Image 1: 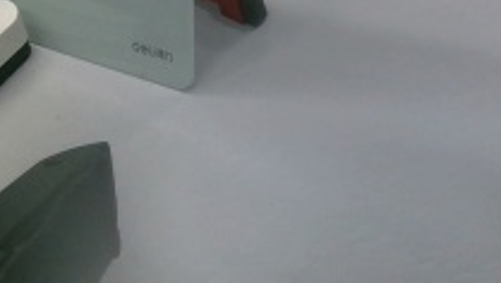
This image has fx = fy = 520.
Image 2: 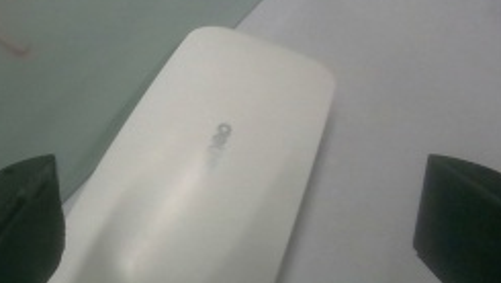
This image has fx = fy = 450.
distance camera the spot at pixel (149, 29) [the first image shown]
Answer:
Around 8.6 inches
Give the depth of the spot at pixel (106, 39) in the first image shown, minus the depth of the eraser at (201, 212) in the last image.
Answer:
3.8 inches
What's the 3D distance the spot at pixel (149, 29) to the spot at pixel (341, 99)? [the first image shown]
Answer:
Around 3.3 inches
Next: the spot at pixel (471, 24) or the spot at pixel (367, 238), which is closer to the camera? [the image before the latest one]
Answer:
The spot at pixel (367, 238)
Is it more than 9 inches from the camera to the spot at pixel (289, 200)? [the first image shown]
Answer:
Nope
